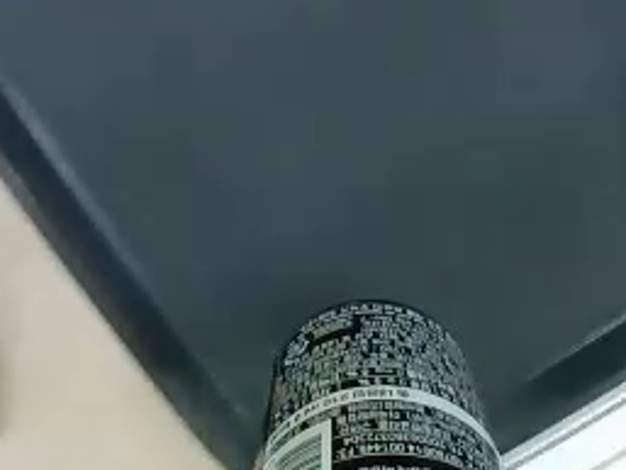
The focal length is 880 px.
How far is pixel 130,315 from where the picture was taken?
Roughly 0.285 m
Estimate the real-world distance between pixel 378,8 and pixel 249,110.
Roughly 0.051 m
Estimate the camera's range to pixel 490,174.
Roughly 0.275 m
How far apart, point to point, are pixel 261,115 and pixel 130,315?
Roughly 0.078 m
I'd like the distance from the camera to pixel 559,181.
Roughly 0.275 m
